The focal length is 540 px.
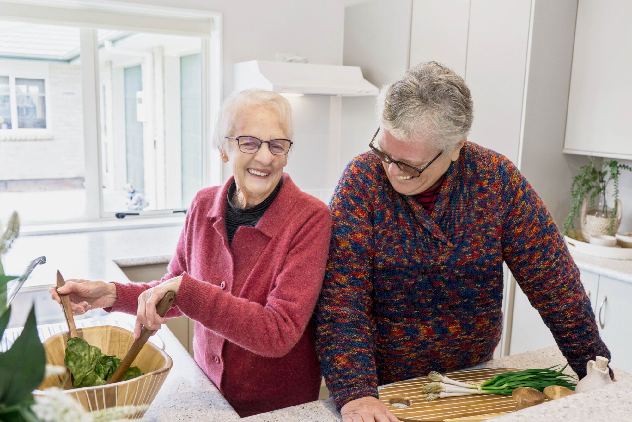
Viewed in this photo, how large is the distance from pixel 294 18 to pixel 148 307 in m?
2.53

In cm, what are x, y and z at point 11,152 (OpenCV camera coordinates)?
(-153, -29, 272)

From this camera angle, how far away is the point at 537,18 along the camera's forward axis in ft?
7.75

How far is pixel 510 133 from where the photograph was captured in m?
2.50

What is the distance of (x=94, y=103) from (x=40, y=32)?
1.32 ft

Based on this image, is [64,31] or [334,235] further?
[64,31]

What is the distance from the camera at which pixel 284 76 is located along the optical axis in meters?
2.75

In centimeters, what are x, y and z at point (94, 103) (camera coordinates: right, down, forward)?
(-115, -55, 282)

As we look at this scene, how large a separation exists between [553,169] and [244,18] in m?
1.77

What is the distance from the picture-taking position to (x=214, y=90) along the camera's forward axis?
3020mm

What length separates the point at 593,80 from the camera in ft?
8.13

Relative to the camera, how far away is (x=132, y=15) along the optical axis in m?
2.72

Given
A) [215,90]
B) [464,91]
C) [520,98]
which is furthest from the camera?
[215,90]

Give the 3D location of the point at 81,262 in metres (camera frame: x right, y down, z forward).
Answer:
(-0.95, 0.21, 2.21)

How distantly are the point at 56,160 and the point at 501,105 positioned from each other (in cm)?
226

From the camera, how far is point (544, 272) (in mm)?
1171

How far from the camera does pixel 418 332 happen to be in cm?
117

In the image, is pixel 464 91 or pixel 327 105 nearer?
pixel 464 91

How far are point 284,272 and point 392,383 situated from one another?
33cm

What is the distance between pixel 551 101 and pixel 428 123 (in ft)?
5.69

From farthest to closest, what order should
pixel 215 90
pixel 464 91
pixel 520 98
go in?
pixel 215 90 → pixel 520 98 → pixel 464 91

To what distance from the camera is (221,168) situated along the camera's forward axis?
3.03 meters

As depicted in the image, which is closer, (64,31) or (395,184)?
(395,184)
